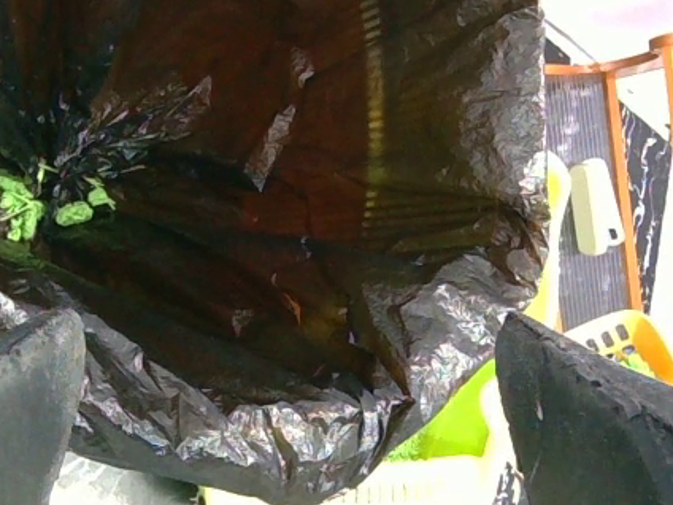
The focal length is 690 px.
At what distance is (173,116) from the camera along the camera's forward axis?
0.451 metres

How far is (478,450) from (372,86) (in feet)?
1.171

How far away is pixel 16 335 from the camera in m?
0.117

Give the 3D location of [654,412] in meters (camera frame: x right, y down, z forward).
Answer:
(0.040, 0.020, 0.090)

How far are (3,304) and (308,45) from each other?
272 mm

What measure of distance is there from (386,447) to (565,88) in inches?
27.44

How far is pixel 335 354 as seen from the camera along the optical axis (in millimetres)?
268

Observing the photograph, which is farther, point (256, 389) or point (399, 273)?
point (399, 273)

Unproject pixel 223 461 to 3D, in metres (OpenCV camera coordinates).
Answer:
(-0.032, 0.058, 0.190)

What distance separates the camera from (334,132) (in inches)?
14.51

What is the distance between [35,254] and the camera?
1.395ft

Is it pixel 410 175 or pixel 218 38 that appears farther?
pixel 218 38

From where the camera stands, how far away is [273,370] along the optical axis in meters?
0.233

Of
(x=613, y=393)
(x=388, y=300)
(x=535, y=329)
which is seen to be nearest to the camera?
(x=613, y=393)

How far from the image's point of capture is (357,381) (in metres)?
0.241

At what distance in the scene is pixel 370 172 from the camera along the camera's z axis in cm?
34.6

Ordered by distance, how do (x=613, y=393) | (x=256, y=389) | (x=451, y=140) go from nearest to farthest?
(x=613, y=393), (x=256, y=389), (x=451, y=140)

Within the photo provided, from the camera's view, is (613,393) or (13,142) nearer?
(613,393)

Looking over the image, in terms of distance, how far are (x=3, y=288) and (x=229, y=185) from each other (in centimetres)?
26.1

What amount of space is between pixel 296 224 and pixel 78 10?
0.158m

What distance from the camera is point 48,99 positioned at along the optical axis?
1.303 feet

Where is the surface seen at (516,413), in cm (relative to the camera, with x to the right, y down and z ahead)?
(3.5, 3.1, 13.5)

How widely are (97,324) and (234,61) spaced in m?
0.275
